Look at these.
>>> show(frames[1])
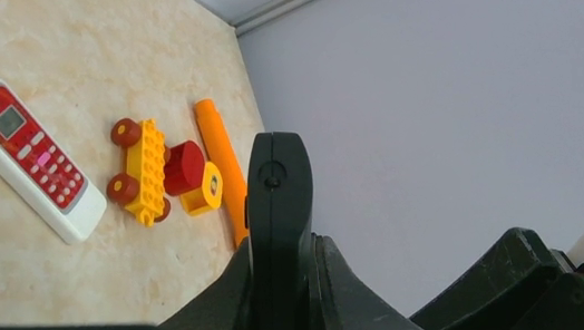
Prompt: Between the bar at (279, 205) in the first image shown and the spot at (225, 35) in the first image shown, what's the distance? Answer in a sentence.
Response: The real-world distance between the bar at (279, 205) in the first image shown and the spot at (225, 35) in the first image shown is approximately 32.0 inches.

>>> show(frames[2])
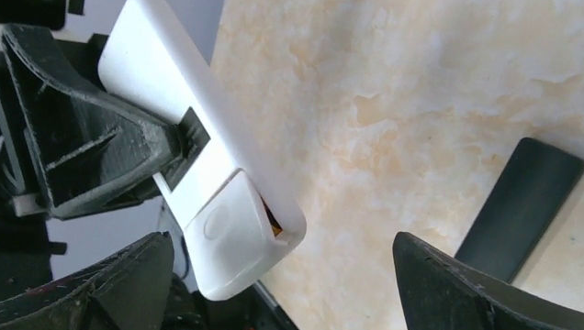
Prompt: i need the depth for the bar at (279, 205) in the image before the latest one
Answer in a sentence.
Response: The bar at (279, 205) in the image before the latest one is at a depth of 4.1 inches.

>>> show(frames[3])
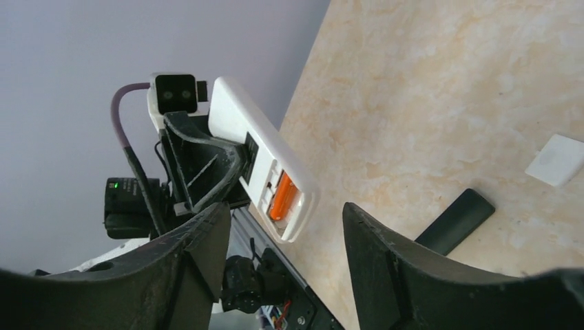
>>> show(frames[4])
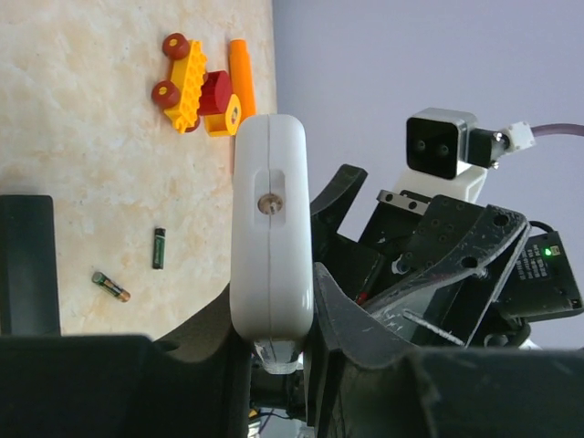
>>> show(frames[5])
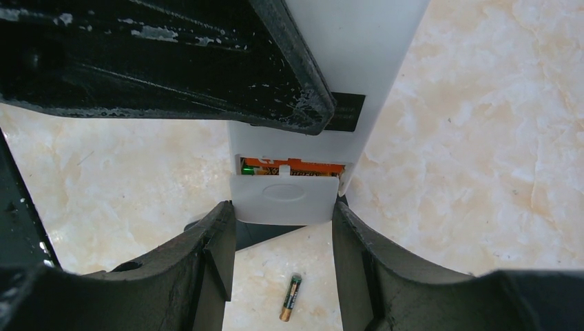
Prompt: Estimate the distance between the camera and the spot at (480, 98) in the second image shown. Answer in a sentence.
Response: The spot at (480, 98) in the second image shown lies at roughly 11.0 inches from the camera.

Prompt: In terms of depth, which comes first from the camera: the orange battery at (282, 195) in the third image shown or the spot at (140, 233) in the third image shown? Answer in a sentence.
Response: Of the orange battery at (282, 195) in the third image shown and the spot at (140, 233) in the third image shown, the one in front from the camera's view is the orange battery at (282, 195) in the third image shown.

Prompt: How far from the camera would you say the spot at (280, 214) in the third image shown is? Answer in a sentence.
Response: The range from the camera to the spot at (280, 214) in the third image shown is 7.7 inches.

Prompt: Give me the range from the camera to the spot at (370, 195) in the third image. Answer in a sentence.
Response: Measured from the camera, the spot at (370, 195) in the third image is 19.1 inches away.

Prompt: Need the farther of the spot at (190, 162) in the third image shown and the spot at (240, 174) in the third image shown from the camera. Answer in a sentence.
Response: Of the two, the spot at (190, 162) in the third image shown and the spot at (240, 174) in the third image shown, the farther is the spot at (190, 162) in the third image shown.

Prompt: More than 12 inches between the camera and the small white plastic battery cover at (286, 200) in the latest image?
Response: no

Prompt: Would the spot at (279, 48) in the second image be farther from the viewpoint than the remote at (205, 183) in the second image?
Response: yes

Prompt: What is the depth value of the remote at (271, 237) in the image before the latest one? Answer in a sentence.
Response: Looking through the camera, the remote at (271, 237) in the image before the latest one is about 3.4 inches away.

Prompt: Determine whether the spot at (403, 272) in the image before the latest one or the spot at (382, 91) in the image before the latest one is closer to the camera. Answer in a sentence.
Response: Of the spot at (403, 272) in the image before the latest one and the spot at (382, 91) in the image before the latest one, the one in front from the camera's view is the spot at (403, 272) in the image before the latest one.

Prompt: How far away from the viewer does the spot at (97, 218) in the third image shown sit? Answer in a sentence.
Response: The camera sees the spot at (97, 218) in the third image shown at a depth of 26.4 inches.

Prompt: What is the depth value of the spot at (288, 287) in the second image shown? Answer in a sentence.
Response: The spot at (288, 287) in the second image shown is at a depth of 17.3 inches.

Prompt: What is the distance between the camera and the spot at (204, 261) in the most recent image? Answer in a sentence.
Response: The estimated depth of the spot at (204, 261) in the most recent image from the camera is 3.4 inches.

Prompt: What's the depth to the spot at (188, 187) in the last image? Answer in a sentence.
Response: The estimated depth of the spot at (188, 187) in the last image from the camera is 11.0 inches.

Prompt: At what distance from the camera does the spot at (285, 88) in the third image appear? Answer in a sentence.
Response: The range from the camera to the spot at (285, 88) in the third image is 30.9 inches.

